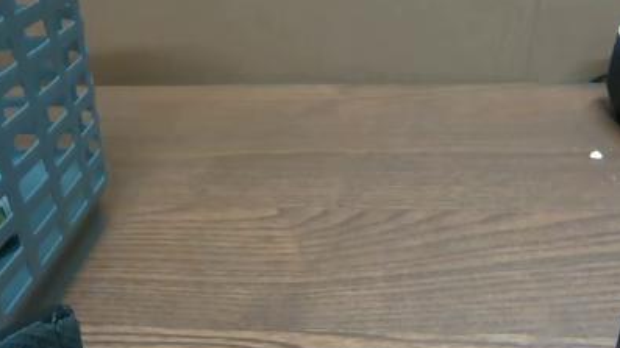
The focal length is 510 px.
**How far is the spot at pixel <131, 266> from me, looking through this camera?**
36.7 centimetres.

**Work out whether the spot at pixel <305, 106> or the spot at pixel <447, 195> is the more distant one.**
The spot at pixel <305, 106>.

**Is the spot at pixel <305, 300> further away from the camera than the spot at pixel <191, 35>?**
Nope.

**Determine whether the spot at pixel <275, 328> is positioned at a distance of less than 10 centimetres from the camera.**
Nope.

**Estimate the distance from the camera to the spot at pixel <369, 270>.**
34.6 centimetres.

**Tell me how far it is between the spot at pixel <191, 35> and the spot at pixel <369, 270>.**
41.0 centimetres.

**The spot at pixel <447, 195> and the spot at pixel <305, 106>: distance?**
21.8 centimetres.

